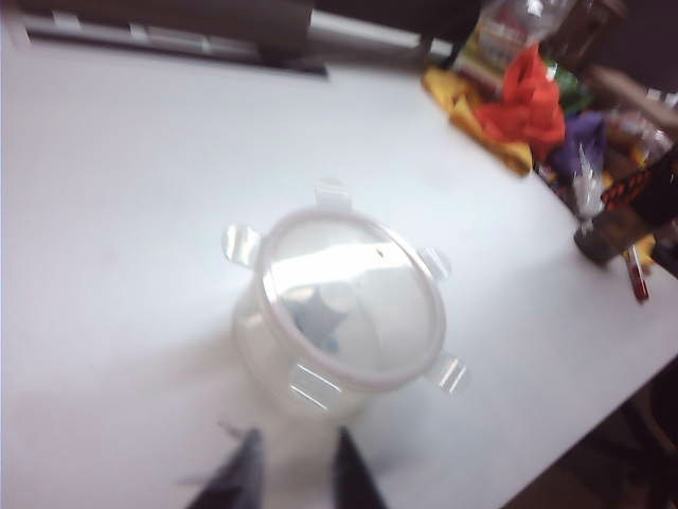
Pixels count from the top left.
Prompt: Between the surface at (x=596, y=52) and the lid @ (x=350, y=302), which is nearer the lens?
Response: Looks like the lid @ (x=350, y=302).

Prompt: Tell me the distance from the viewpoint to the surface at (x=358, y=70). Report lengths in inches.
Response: It's 30 in away.

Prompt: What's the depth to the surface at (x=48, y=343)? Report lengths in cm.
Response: That's 31 cm.

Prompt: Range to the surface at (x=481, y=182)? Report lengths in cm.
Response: The surface at (x=481, y=182) sits about 75 cm away.

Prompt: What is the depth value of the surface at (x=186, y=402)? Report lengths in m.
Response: Close to 0.33 m.

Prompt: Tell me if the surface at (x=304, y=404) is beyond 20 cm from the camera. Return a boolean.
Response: True

